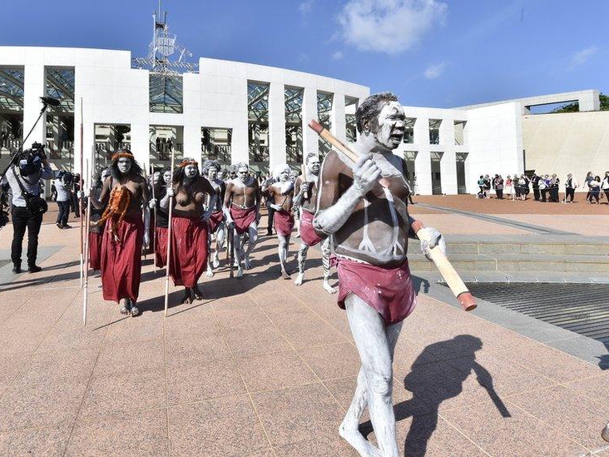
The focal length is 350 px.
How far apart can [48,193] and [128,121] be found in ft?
34.5

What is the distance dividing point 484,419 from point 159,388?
215cm

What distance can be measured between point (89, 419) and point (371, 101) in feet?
8.10

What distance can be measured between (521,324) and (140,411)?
379cm

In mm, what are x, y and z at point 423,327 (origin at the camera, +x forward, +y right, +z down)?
(3942, 1243, 1054)

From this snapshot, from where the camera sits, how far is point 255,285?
5643 millimetres

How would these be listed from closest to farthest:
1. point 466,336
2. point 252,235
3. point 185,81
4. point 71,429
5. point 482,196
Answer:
1. point 71,429
2. point 466,336
3. point 252,235
4. point 185,81
5. point 482,196

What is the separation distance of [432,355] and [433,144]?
3769 centimetres

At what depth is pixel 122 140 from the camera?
2812 centimetres

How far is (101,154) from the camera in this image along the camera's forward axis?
29.3 m

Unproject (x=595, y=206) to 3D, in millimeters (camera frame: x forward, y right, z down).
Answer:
(19811, 14564, -1096)

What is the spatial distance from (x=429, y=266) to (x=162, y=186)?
16.5 ft

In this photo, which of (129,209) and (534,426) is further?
(129,209)

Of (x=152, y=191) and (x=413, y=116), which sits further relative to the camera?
(x=413, y=116)

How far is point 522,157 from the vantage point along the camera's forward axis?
37.6 meters

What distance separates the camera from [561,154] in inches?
1558

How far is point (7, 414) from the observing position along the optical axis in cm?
206

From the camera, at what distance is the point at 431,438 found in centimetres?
210

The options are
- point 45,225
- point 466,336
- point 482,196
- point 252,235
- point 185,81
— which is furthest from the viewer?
point 482,196

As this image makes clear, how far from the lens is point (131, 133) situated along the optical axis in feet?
76.0

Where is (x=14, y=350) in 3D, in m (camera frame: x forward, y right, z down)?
(2.98, -2.68, 1.12)

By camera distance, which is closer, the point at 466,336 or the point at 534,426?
the point at 534,426

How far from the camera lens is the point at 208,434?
201 cm
